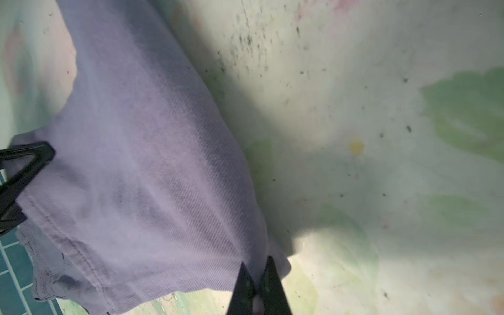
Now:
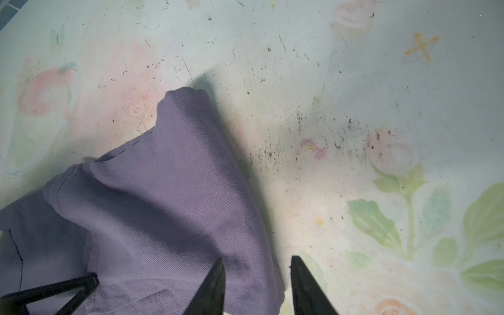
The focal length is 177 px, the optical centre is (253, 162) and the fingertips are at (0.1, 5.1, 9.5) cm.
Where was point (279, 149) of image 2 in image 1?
[264, 22]
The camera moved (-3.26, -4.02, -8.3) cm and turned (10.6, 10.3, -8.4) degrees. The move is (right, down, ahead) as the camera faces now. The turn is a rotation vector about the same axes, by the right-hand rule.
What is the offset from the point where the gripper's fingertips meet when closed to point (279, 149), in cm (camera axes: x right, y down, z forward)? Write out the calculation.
Match in image 1: (264, 22)
Lens distortion: small
Corrected for the turn = (264, 22) rotated by (-10.6, -10.3, 8.4) degrees = (248, 70)
Disparity in y = 70 − 149 = -79 px
Pixels from centre = 70 − 162 = -92 px
Depth = (focal length × move down − pixels from centre × move ahead) ÷ disparity = (177 × (-4.02) − (-92) × (-8.3)) ÷ (-79) = (-711.54 − 763.6) ÷ (-79) = -1475.14 ÷ (-79) = 18.7 cm
Right of the camera ≈ 2.8 cm
Down from the camera ≈ -1.2 cm
From the fingertips = (right, down, depth) − fingertips = (2.8, -1.2, 18.7) − (0.1, 5.1, 9.5) = (2.7, -6.3, 9.2) cm
Would closing now pinch that exact spot? no
